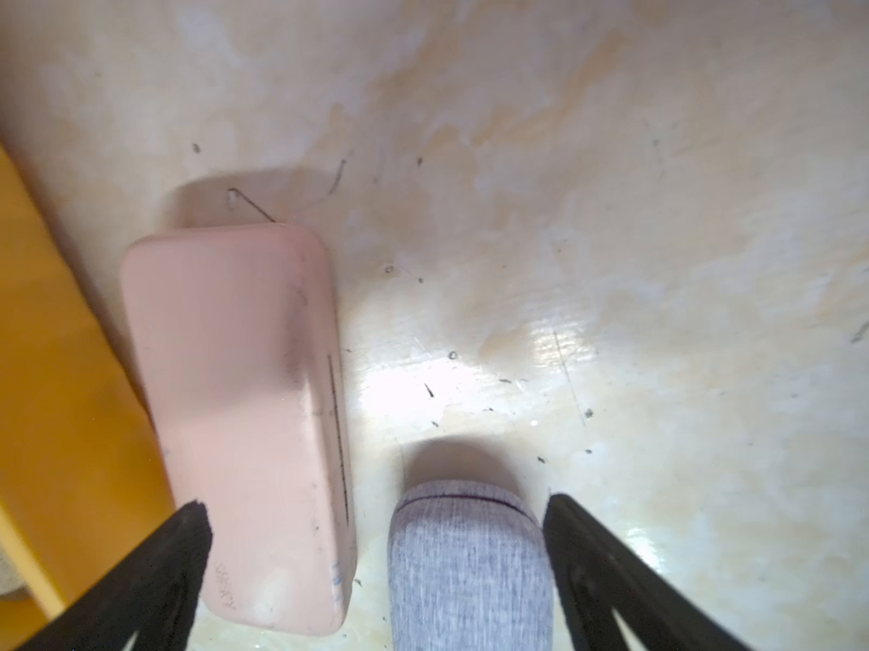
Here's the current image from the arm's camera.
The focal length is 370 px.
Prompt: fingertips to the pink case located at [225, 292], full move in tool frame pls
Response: 5.2 centimeters left / 4.1 centimeters up / 4.8 centimeters forward

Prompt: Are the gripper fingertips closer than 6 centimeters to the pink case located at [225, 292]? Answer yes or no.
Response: No

